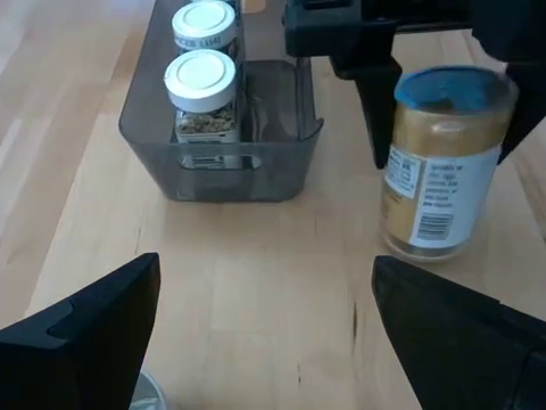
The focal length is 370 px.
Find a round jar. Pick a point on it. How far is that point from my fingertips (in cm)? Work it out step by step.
Where the fingertips would meet: pixel (258, 273), depth ≈ 11.0 cm
Round jar: pixel (439, 165), depth ≈ 19.3 cm
Ahead = object depth - fingertip depth = 19.3 - 11.0 = 8.3 cm
Right of the fingertips ≈ 10.4 cm
Down from the fingertips ≈ -4.2 cm
Distance = sqrt(ahead^2 + right^2 + down^2) = sqrt(8.3^2 + 10.4^2 + (-4.2)^2) = 14.0 cm
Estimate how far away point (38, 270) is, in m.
0.29
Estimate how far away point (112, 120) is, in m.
0.37
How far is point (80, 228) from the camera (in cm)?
30.9
